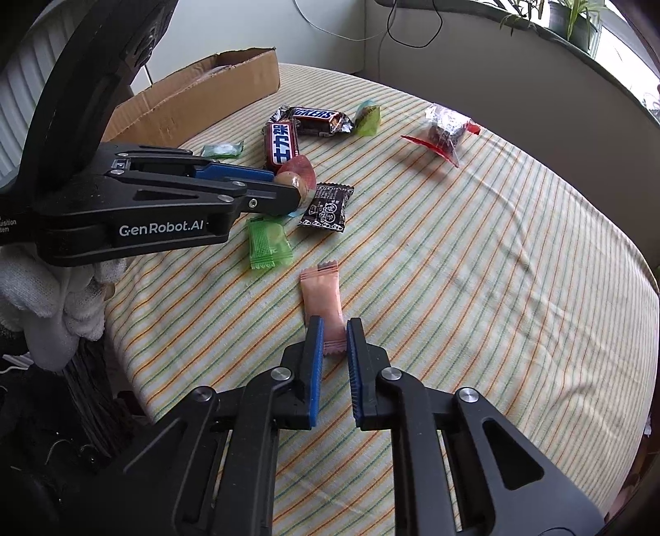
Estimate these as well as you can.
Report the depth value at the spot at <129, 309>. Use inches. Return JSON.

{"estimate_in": 5.2}

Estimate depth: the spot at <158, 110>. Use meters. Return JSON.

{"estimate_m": 0.175}

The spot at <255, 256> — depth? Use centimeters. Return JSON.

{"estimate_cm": 14.5}

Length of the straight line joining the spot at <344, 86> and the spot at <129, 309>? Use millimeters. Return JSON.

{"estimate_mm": 348}

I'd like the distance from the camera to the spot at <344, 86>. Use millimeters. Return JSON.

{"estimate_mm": 285}

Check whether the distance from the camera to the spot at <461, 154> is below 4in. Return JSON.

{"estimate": false}

